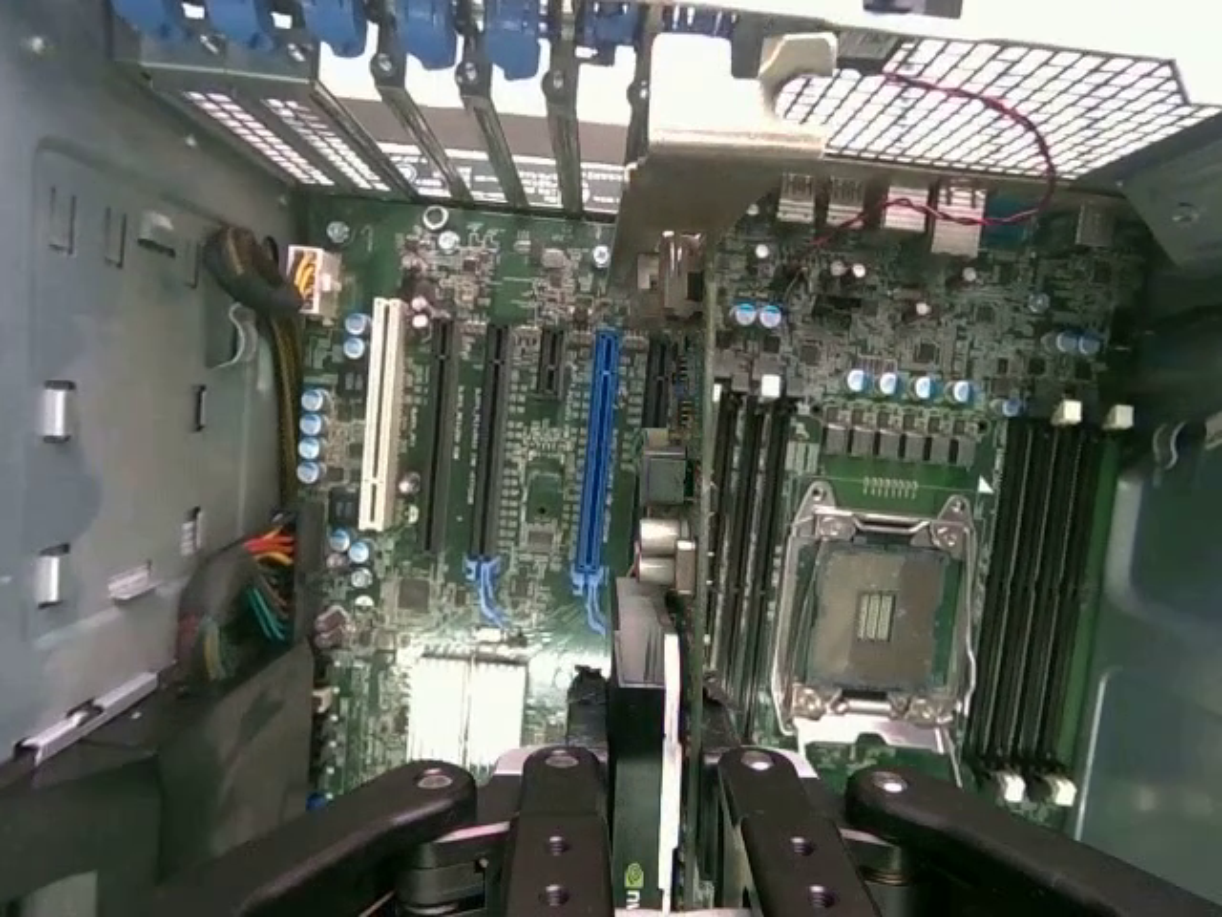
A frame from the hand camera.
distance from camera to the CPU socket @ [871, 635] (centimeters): 29.9
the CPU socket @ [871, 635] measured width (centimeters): 7.8
